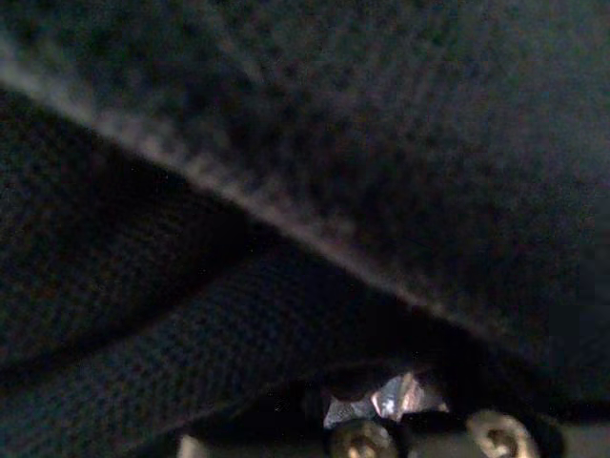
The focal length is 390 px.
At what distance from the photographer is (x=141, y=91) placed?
57 millimetres

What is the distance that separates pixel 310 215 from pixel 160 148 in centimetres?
2.7

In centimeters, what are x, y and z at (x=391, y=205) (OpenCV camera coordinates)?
(1.5, -0.3, 6.9)

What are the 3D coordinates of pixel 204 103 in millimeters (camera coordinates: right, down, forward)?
(-16, -19, 61)

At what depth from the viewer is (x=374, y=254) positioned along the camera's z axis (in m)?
0.070

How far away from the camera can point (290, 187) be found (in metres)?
0.065

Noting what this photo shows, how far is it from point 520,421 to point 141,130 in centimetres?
8.6

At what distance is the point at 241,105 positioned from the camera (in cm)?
6.3

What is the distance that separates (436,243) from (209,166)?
4.4cm

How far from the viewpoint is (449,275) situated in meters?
0.075

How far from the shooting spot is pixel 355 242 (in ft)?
0.224

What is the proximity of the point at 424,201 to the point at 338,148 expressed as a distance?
20 millimetres

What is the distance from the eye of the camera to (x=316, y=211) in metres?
0.066

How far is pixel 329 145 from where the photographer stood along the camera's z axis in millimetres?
66

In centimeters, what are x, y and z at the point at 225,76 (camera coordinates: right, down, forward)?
(-1.3, -2.4, 6.2)

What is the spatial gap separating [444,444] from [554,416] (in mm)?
34

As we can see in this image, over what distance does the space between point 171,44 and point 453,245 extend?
6.1 centimetres

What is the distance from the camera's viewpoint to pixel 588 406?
0.074 m
